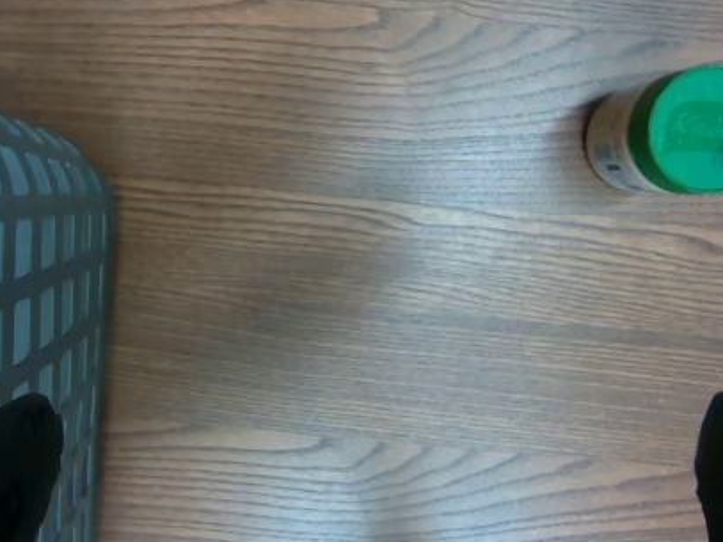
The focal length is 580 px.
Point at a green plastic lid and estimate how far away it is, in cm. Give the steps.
Pixel: (702, 121)
Opposite edges: (701, 68), (701, 192)
Size in the image = 192 − 68 = 124 px
Real size ≈ 6.3 cm
Depth = focal length × real size ÷ size in the image = 580 × 6.3 ÷ 124 = 29.5 cm
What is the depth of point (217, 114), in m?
0.376
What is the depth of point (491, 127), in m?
0.376
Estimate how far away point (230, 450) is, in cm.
39.4
